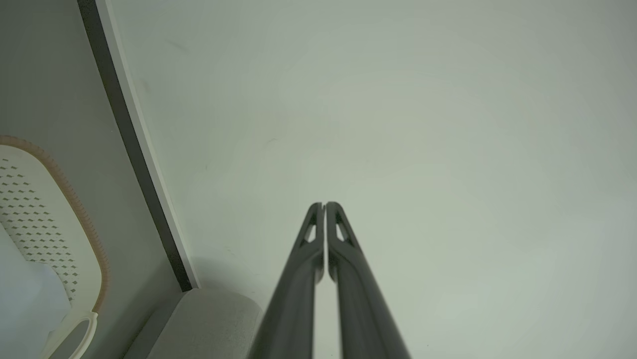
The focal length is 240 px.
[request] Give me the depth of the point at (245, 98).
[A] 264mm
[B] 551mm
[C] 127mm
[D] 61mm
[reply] [B]
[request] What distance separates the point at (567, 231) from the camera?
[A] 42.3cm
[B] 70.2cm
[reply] [B]
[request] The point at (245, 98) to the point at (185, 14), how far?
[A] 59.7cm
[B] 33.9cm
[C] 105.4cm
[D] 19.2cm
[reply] [D]
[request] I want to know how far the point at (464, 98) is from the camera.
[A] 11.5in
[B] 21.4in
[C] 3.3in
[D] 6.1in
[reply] [B]
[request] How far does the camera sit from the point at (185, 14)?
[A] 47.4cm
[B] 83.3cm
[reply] [A]
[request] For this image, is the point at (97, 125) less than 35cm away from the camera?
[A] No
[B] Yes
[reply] [A]
